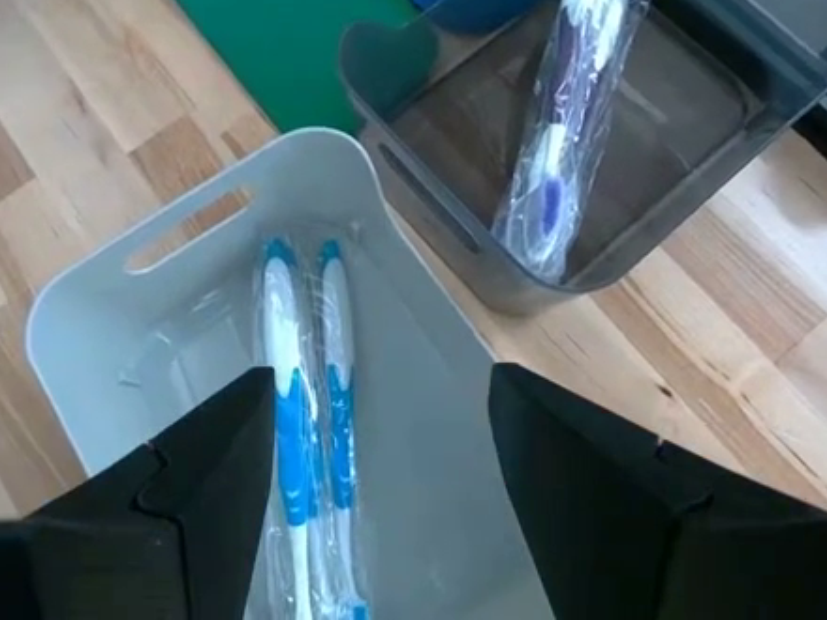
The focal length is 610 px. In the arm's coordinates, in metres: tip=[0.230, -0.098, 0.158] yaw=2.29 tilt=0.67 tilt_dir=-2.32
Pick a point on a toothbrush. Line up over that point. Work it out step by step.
Toothbrush: pixel (337, 309)
Spot straight below the gripper: (391, 435)
Error right in the image ≈ -0.023 m
Error up in the image ≈ 0.054 m
Image right, in the arm's axes = (cos(yaw), sin(yaw)) = (cos(2.29), sin(2.29)) = (-0.659, 0.752)
Image up, in the arm's axes = (-sin(yaw), cos(yaw)) = (-0.752, -0.659)
Move = error right × image right + error up × image up = -0.023 × (-0.659, 0.752) + 0.054 × (-0.752, -0.659) = (-0.025, -0.053) m
New position = tip + move = (0.230, -0.098) + (-0.025, -0.053) = (0.205, -0.151) m
Distance to move = √((-0.025)² + (-0.053)²) = 0.059 m
Lined up before the move (within 0.02 m)? 0.059 ≥ 0.02, so no
